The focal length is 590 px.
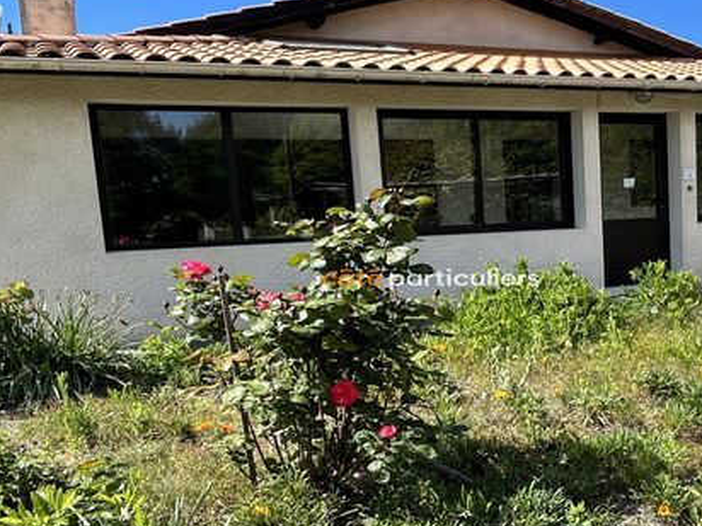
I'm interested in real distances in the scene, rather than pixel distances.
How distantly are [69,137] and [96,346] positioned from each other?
241 centimetres

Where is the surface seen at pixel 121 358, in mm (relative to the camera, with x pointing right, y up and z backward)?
(-1796, -771, -4969)

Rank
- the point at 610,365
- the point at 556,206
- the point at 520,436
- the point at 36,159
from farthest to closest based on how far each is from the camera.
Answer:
the point at 556,206 → the point at 36,159 → the point at 610,365 → the point at 520,436

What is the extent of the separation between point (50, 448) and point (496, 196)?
18.6 feet

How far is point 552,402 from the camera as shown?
11.8ft

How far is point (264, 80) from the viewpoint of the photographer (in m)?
6.47

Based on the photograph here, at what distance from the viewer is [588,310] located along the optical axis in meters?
5.29

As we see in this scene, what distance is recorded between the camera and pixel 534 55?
8.76 m

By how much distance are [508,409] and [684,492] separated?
3.96 ft

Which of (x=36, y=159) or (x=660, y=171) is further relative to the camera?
(x=660, y=171)

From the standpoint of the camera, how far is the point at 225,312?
2.70 metres

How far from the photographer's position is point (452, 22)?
933cm

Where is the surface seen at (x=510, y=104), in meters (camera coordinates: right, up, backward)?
(1.96, 1.93, -7.00)

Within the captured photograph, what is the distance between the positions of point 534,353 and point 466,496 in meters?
2.41

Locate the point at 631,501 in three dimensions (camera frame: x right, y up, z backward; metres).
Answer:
(1.27, -1.08, -2.47)

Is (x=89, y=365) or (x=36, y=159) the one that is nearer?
(x=89, y=365)

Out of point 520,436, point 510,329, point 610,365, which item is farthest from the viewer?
point 510,329

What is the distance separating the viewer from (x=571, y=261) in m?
7.28

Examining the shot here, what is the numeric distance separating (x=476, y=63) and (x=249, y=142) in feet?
9.03

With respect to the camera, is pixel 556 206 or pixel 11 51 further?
pixel 556 206

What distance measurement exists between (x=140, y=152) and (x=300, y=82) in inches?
72.6

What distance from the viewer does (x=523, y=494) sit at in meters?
2.39

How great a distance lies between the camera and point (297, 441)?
2.53 metres
